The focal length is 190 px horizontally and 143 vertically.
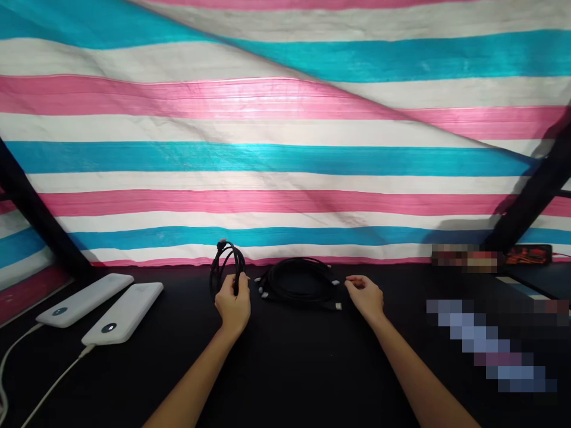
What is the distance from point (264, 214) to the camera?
46.4 centimetres

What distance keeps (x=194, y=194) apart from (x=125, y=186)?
15.1 cm

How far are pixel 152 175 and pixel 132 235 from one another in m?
0.233

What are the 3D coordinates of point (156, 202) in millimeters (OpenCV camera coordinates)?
(-303, -36, 434)

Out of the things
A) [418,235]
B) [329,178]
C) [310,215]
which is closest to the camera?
[329,178]

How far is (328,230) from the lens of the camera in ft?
1.670

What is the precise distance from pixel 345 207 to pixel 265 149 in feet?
0.845

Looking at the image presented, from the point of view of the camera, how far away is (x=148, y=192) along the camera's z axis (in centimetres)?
41.7

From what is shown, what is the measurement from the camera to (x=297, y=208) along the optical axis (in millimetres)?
461

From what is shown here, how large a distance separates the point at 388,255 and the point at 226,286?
452mm

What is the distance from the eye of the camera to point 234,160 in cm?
39.5

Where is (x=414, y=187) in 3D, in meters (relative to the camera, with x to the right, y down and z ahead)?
(0.287, -0.079, 0.429)

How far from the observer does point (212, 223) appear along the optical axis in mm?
470

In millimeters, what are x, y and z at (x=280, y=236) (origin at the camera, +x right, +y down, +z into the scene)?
(-15, 80, 512)

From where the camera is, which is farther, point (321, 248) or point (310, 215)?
point (321, 248)

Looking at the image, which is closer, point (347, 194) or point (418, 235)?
point (347, 194)

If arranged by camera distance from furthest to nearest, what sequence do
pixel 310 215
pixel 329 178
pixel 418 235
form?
pixel 418 235, pixel 310 215, pixel 329 178

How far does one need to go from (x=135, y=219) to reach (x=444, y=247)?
855 millimetres

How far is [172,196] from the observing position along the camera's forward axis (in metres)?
0.426

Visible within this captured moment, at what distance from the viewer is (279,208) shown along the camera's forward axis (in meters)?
0.458

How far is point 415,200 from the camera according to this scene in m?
0.456

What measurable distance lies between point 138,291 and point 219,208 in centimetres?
29.9
